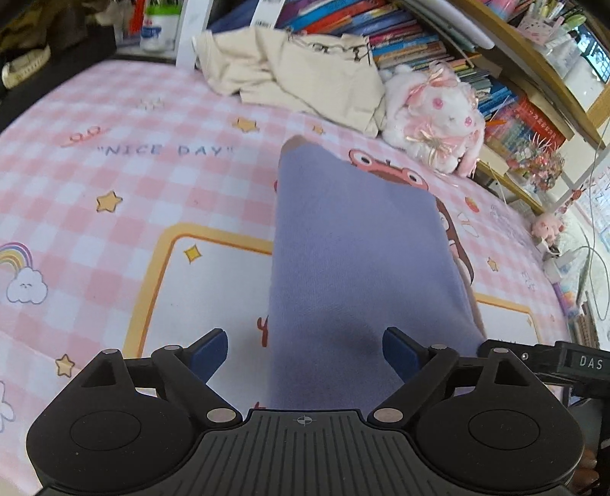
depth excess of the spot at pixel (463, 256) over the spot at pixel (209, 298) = 0.147 m
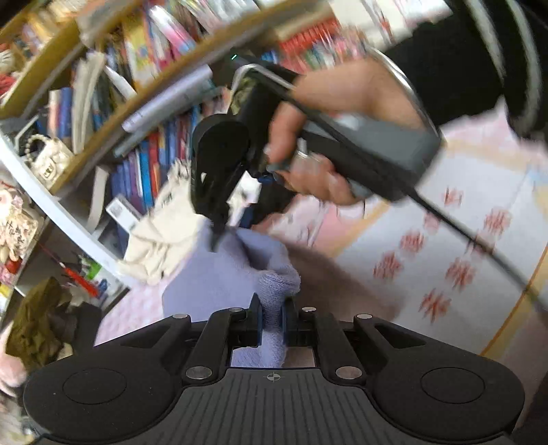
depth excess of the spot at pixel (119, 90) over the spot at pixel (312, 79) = 0.297 m
